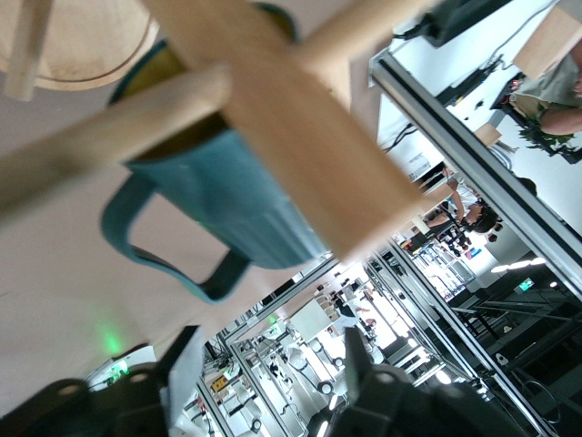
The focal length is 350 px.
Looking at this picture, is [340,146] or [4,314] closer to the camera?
[340,146]

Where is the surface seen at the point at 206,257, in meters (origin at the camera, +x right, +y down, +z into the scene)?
(-0.210, 0.084, 0.849)

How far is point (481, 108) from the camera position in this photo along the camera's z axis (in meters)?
1.378

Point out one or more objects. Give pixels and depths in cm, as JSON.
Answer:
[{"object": "cup", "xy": [219, 209], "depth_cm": 12.0}]

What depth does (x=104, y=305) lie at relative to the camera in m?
0.722

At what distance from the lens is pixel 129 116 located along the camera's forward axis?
7.0 centimetres

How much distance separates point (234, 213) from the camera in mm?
122

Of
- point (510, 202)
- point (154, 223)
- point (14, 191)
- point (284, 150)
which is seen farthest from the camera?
point (154, 223)

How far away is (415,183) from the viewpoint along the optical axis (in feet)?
0.237

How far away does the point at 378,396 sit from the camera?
4.07 inches

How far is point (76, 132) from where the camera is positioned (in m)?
0.064

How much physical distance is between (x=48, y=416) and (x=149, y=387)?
26 mm

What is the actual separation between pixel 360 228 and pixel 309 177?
15 millimetres

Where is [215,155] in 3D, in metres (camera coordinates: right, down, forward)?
(-0.022, -0.019, 0.099)

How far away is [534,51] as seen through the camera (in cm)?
105.8

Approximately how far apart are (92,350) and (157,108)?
1.005 m

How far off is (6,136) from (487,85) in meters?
1.299

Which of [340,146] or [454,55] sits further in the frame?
[454,55]
